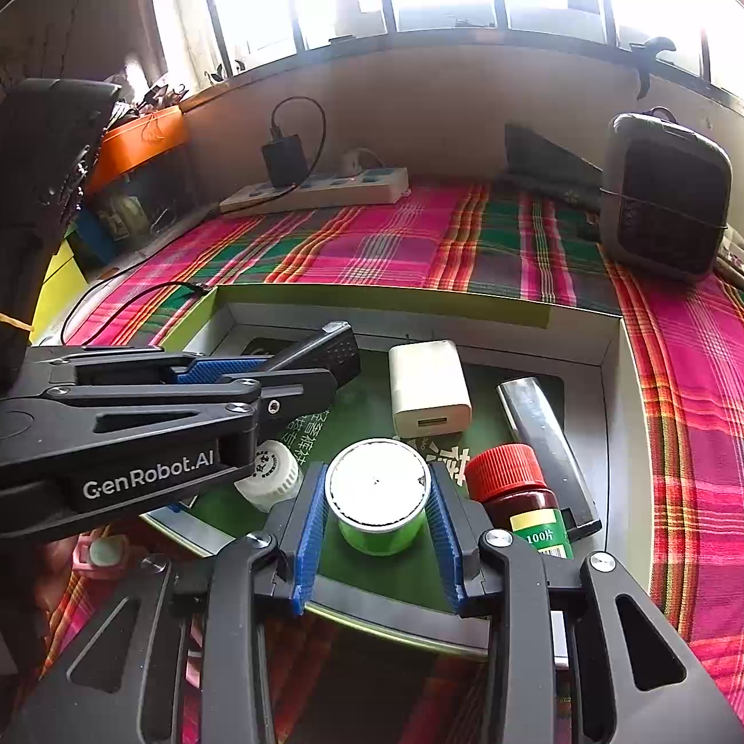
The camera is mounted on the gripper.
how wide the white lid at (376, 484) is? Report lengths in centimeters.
My estimate is 3.4 cm.
